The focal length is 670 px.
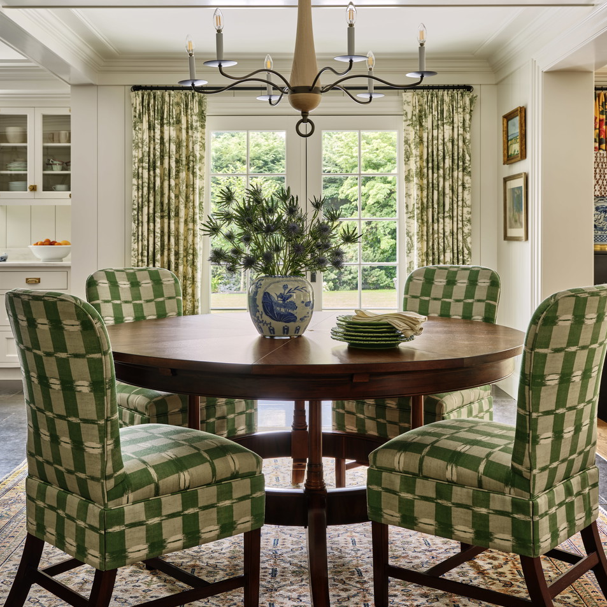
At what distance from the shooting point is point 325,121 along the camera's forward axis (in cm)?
558

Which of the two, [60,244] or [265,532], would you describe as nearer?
[265,532]

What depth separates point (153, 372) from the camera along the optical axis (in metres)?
1.92

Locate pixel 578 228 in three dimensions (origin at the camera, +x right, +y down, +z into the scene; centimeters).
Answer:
(183, -50, 447)

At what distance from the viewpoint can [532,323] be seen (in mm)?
1679

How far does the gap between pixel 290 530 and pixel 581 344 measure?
58.4 inches

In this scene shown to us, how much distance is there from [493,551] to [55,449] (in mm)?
1639

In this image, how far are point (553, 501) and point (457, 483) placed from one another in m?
0.25

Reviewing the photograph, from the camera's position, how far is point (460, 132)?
540 centimetres

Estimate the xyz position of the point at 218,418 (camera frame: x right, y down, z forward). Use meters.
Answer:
(-0.37, 0.50, 2.89)

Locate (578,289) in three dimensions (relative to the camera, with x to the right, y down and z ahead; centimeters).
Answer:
(70, -4, 172)

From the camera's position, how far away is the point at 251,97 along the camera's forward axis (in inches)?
217

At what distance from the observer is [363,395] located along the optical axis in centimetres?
179

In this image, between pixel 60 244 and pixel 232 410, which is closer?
pixel 232 410

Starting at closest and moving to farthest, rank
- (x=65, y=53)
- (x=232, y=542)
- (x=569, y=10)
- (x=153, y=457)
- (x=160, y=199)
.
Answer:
(x=153, y=457) → (x=232, y=542) → (x=569, y=10) → (x=65, y=53) → (x=160, y=199)

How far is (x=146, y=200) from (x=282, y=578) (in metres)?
3.78

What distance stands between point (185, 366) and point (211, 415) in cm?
112

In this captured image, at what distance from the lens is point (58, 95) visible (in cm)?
583

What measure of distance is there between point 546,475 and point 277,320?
3.18 feet

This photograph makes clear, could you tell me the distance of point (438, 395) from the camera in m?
2.78

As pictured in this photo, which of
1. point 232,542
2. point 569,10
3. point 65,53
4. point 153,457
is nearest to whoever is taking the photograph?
point 153,457

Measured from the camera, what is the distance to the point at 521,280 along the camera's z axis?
4.89 meters

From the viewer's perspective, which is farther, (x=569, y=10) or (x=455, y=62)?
(x=455, y=62)
